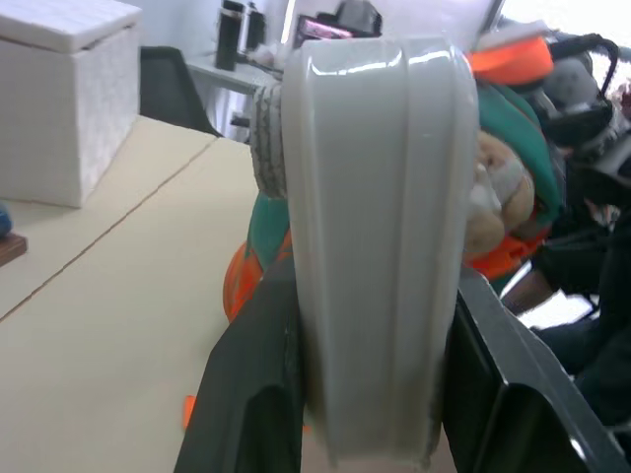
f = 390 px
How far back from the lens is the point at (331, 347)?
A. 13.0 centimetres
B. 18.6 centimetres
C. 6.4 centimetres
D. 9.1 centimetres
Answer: C.
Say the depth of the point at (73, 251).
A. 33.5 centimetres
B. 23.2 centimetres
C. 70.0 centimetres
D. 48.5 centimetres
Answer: A.
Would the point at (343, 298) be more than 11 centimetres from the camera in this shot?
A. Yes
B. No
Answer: B.
